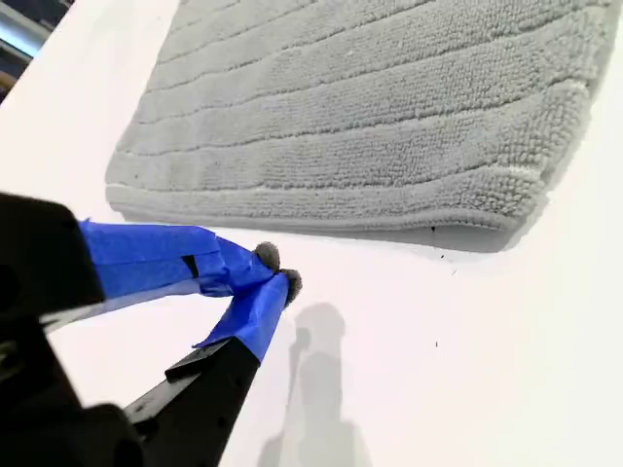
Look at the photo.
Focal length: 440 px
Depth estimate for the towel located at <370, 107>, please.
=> 163 mm
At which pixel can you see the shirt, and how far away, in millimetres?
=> I'd need a view that shows the shirt, and this one doesn't.
